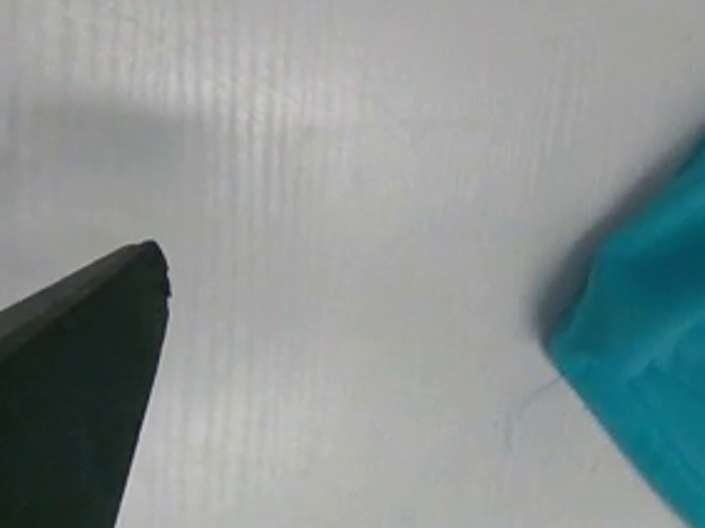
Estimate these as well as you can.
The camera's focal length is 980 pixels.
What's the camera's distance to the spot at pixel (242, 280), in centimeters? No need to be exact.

26cm.

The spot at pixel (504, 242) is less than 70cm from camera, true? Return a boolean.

True

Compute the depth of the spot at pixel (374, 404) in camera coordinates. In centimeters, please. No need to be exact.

29cm.

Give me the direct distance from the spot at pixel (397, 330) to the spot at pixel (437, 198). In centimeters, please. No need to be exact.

4cm.

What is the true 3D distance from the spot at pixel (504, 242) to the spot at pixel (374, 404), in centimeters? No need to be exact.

6cm.

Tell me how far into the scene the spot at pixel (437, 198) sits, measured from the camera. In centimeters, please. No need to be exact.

29cm.

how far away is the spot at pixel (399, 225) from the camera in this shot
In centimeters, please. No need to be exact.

28cm.

